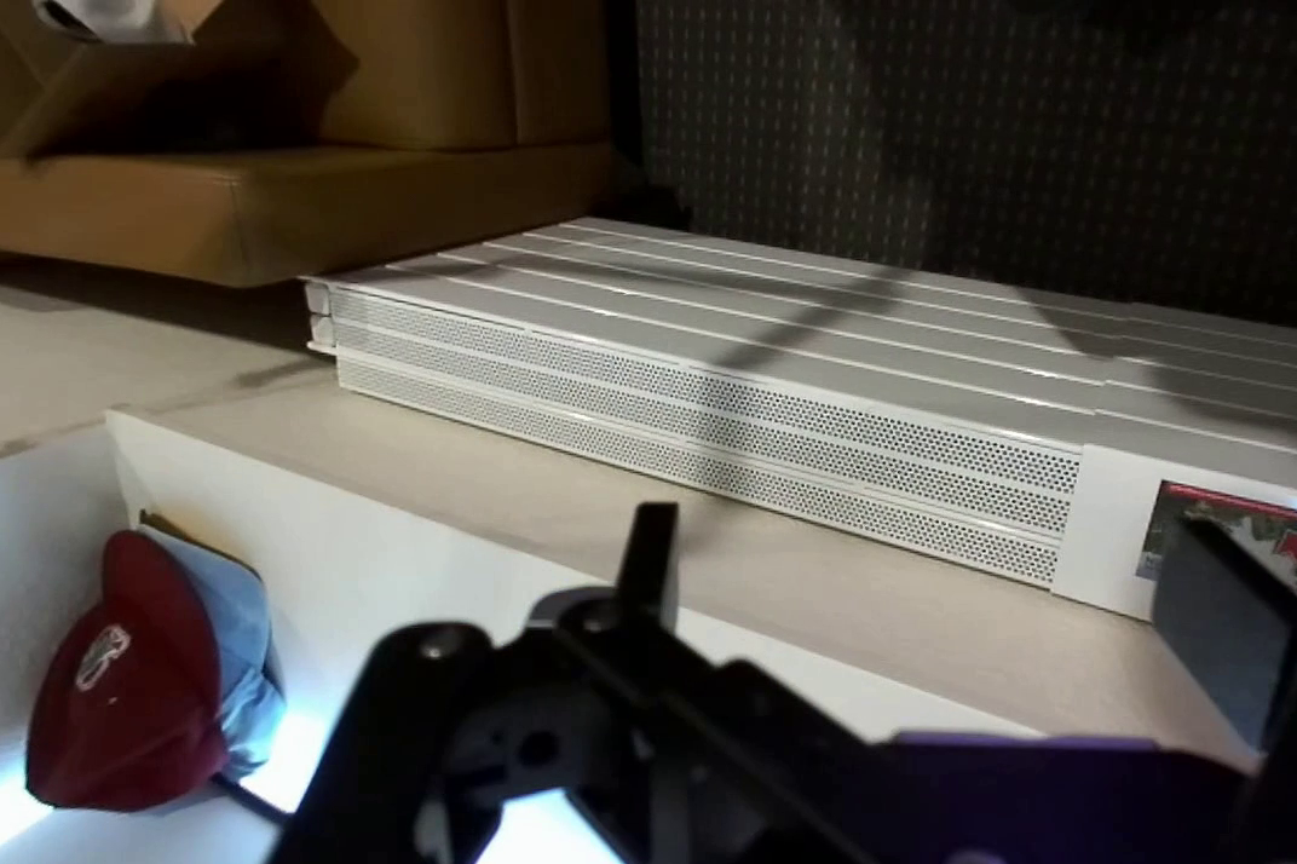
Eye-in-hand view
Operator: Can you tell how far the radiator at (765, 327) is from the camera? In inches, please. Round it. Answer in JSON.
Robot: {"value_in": 32}
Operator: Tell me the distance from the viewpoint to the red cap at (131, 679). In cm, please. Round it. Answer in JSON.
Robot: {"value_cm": 73}
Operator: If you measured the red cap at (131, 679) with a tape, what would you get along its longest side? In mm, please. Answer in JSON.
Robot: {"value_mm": 227}
